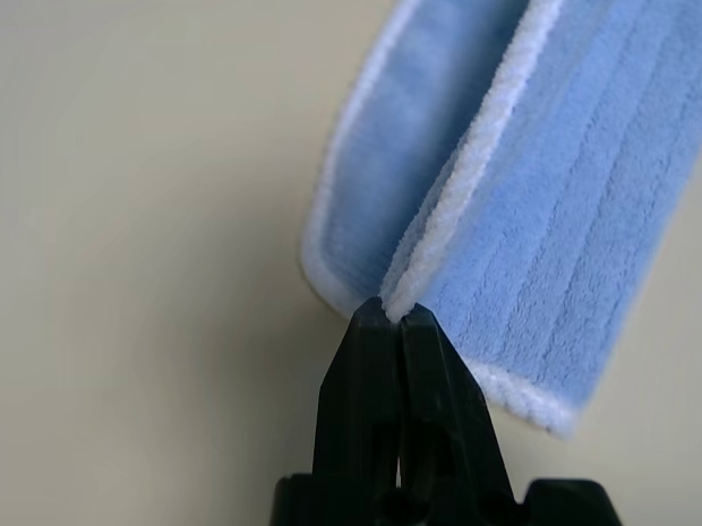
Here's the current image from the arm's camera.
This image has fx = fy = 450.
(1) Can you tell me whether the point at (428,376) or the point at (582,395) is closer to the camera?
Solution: The point at (428,376)
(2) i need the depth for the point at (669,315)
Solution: 16.0 cm
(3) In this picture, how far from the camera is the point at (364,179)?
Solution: 16.9 cm
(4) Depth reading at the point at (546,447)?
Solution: 15.8 cm
